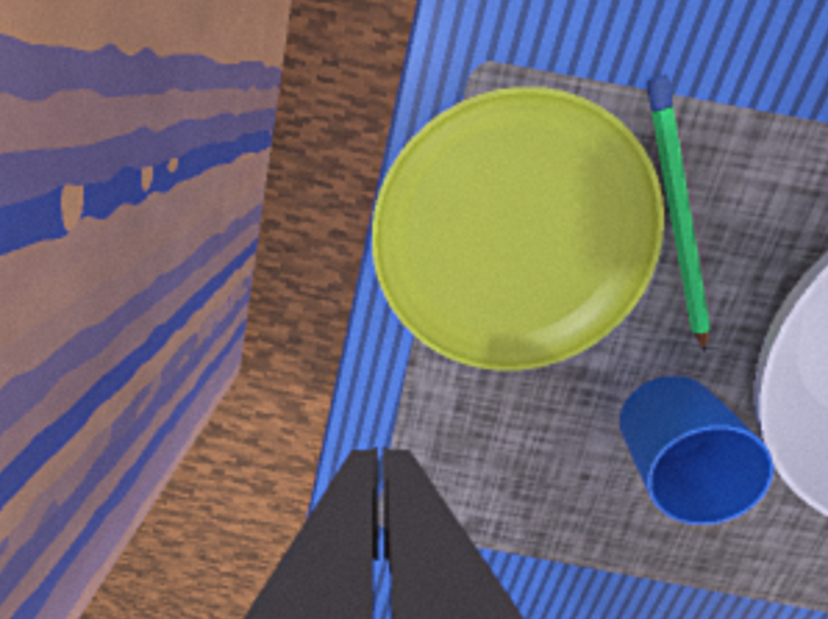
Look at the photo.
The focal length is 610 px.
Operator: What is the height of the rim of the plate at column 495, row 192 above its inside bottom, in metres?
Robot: 0.01
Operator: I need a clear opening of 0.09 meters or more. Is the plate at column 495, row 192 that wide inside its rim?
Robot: Yes
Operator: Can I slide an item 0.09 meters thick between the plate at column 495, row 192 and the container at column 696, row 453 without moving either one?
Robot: No
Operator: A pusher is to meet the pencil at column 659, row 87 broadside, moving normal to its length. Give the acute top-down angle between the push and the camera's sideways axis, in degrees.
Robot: 22
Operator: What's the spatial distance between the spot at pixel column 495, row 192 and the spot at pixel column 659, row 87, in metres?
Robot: 0.08
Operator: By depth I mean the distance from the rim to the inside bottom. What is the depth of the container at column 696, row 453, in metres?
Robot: 0.05
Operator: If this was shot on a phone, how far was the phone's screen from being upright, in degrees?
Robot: 70
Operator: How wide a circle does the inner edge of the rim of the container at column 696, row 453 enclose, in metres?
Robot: 0.05
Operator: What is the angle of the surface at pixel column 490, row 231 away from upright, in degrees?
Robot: 90
